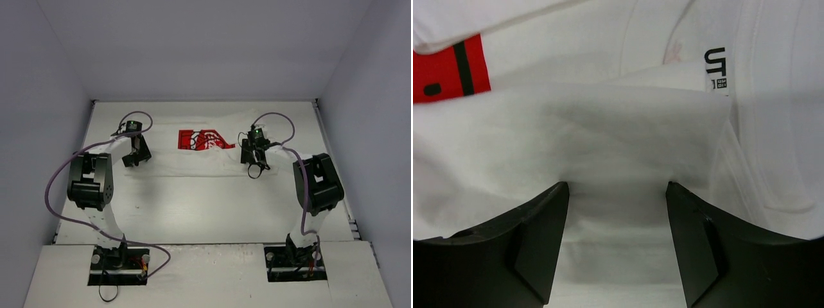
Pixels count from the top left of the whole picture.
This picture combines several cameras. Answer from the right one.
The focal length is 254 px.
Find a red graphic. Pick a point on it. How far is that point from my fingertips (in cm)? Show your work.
Where the fingertips would meet: pixel (616, 188), depth ≈ 14.9 cm
Red graphic: pixel (445, 64), depth ≈ 13.7 cm
Forward = object depth - fingertip depth = 13.7 - 14.9 = -1.2 cm
Right of the fingertips ≈ -9.4 cm
Down from the fingertips ≈ -6.9 cm
Distance = √(forward² + right² + down²) = √((-1.2)² + (-9.4)² + (-6.9)²) = 11.7 cm
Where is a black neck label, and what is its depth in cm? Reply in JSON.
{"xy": [716, 64], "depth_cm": 13.4}
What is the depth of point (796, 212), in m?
0.15
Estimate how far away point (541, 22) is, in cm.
13.2
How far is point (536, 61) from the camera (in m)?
0.14
